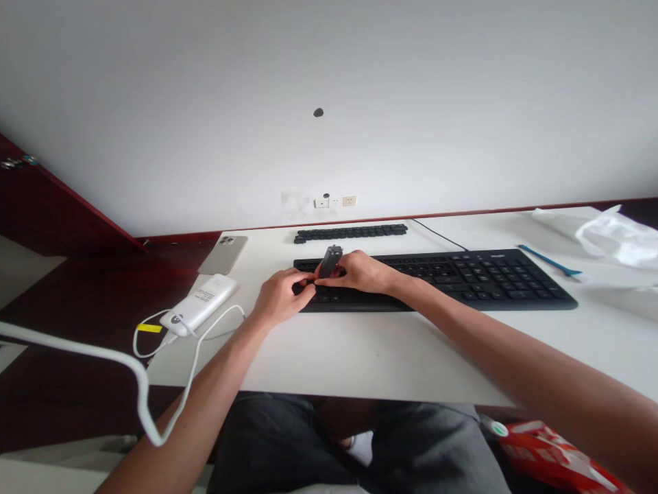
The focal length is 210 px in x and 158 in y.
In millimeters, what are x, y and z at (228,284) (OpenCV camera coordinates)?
(-201, 100, 399)

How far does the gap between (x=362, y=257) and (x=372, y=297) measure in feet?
0.334

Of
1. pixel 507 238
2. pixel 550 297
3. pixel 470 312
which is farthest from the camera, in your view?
pixel 507 238

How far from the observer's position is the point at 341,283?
358 mm

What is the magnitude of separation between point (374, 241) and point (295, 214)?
1.071 meters

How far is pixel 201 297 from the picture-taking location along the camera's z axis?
0.369m

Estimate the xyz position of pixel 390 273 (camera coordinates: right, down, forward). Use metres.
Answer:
(0.091, 0.054, 0.345)

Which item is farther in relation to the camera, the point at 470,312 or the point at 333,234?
the point at 333,234

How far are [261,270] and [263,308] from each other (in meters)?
0.154

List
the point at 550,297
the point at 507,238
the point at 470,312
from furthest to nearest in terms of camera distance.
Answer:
the point at 507,238, the point at 550,297, the point at 470,312

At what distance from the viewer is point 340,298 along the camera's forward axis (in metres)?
0.382

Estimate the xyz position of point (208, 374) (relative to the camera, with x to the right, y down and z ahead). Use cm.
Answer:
(-15.8, 22.3, 25.7)

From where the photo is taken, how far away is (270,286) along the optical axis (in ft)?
1.164

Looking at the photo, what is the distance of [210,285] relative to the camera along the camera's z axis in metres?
0.390

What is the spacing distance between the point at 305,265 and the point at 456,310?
26.0 cm

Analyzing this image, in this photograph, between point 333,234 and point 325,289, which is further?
point 333,234

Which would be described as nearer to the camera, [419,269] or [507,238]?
[419,269]

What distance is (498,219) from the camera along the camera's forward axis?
1.881ft

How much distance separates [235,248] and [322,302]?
11.70 inches

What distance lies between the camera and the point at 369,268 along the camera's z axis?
13.29 inches

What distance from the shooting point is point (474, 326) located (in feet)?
0.960

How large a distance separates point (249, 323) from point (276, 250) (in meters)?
0.247

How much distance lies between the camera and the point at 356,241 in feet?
1.688
